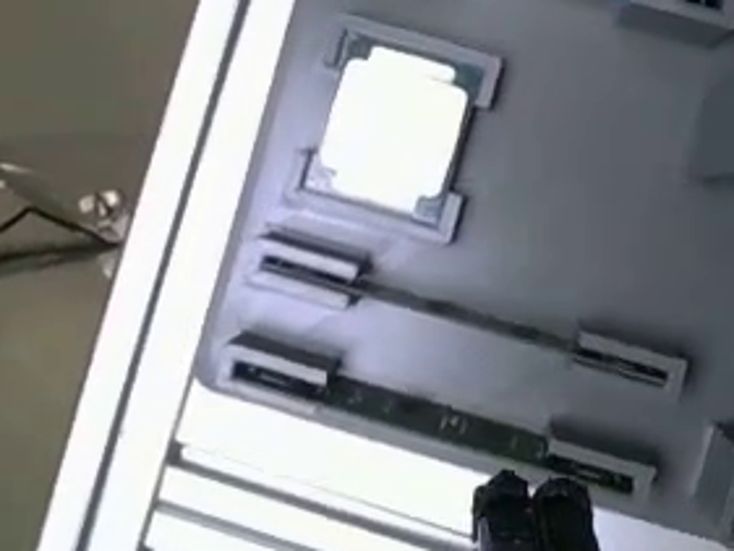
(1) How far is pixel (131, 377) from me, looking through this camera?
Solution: Roughly 37.8 centimeters.
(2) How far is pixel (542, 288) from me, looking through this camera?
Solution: Roughly 34.4 centimeters.
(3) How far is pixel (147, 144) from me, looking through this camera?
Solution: Roughly 123.5 centimeters.
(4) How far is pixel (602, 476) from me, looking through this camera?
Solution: Roughly 32.8 centimeters.
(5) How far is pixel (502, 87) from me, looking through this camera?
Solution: Roughly 34.2 centimeters.
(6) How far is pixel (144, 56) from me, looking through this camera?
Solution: Roughly 123.2 centimeters.
